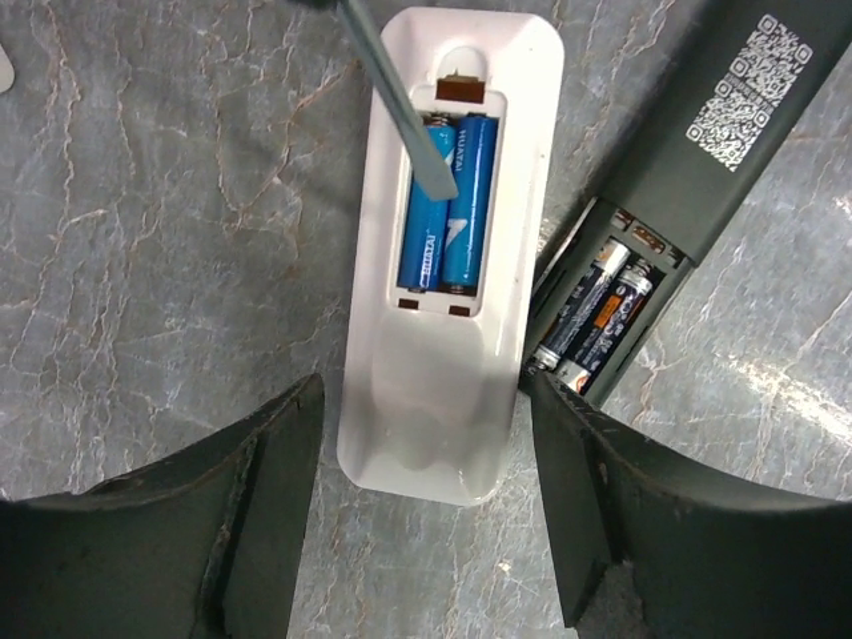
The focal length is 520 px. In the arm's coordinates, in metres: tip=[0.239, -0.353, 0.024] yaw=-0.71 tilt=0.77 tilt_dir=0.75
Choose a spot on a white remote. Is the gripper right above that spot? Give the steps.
White remote: pixel (439, 400)
Going straight down, the gripper lands at: (426, 389)
Offset right in the picture ≈ 0.003 m
Offset up in the picture ≈ -0.002 m
Picture right, in the arm's axes = (cos(yaw), sin(yaw)) = (cos(-0.71), sin(-0.71)) = (0.758, -0.652)
Picture up, in the arm's axes = (-sin(yaw), cos(yaw)) = (0.652, 0.758)
Move = offset right × picture right + offset up × picture up = 0.003 × (0.758, -0.652) + (-0.002) × (0.652, 0.758) = (0.001, -0.003) m
New position = tip + move = (0.239, -0.353) + (0.001, -0.003) = (0.240, -0.356) m
Distance to move = √(0.001² + (-0.003)²) = 0.003 m
Lined up (within 0.02 m)? 0.003 < 0.02, so yes
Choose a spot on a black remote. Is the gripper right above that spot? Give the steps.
Black remote: pixel (746, 107)
Going straight down, the gripper lands at: (426, 389)
Offset right in the picture ≈ 0.093 m
Offset up in the picture ≈ 0.080 m
Picture right, in the arm's axes = (cos(yaw), sin(yaw)) = (cos(-0.71), sin(-0.71)) = (0.758, -0.652)
Picture up, in the arm's axes = (-sin(yaw), cos(yaw)) = (0.652, 0.758)
Move = offset right × picture right + offset up × picture up = 0.093 × (0.758, -0.652) + 0.080 × (0.652, 0.758) = (0.123, 0.000) m
New position = tip + move = (0.239, -0.353) + (0.123, 0.000) = (0.362, -0.353) m
Distance to move = √(0.123² + 0.000²) = 0.123 m
Lined up (within 0.02 m)? 0.123 ≥ 0.02, so no
